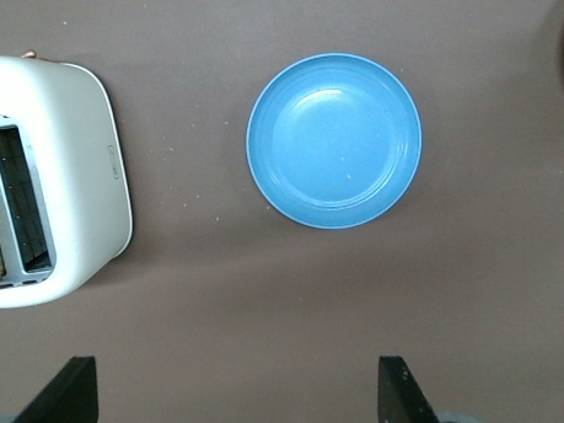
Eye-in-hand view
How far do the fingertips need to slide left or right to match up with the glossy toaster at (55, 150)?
left by 6.8 inches

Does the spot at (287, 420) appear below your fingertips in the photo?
yes

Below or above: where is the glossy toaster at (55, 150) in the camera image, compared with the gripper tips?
above

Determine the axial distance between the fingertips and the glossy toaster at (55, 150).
approximately 9.9 inches

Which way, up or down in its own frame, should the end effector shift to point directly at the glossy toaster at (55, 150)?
up

